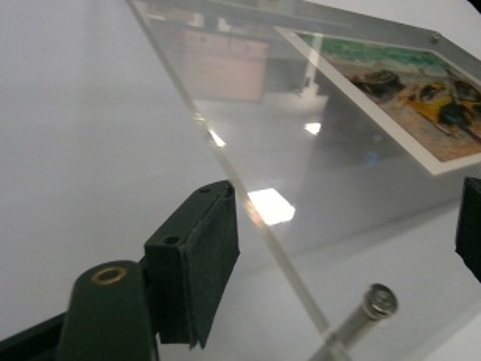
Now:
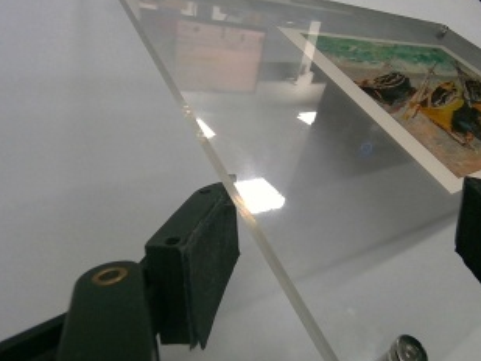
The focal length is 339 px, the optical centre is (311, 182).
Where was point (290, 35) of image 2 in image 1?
[288, 36]
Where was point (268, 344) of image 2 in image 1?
[260, 296]
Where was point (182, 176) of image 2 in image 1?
[188, 150]
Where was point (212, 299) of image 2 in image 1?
on the gripper
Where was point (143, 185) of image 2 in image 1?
[154, 155]
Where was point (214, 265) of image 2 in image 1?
on the gripper
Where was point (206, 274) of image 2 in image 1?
on the gripper
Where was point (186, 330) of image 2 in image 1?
on the gripper
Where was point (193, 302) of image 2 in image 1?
on the gripper
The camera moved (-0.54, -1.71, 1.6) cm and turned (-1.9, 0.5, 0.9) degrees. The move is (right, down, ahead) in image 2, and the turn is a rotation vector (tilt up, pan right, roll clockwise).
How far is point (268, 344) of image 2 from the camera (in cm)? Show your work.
Same point in image 1: (260, 296)
Lens distortion: small
With the camera's turn undone = (260, 296) rotated by (1.9, -0.5, -0.9) degrees = (259, 285)
Disparity in y = 285 - 344 = -59 px
Pixels from centre = 285 - 182 = 103 px
Depth = (focal length * move down - pixels from centre * move ahead) / disparity = (339 * (-1.71) - 103 * 1.6) / (-59) = (-579.69 - 164.8) / (-59) = -744.49 / (-59) = 12.6 cm
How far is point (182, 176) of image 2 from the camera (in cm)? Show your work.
Same point in image 1: (188, 150)
Lens distortion: small
With the camera's turn undone = (188, 150) rotated by (1.9, -0.5, -0.9) degrees = (184, 140)
Disparity in y = 140 - 176 = -36 px
Pixels from centre = 140 - 182 = -42 px
Depth = (focal length * move down - pixels from centre * move ahead) / disparity = (339 * (-1.71) - (-42) * 1.6) / (-36) = (-579.69 - (-67.2)) / (-36) = -512.49 / (-36) = 14.2 cm
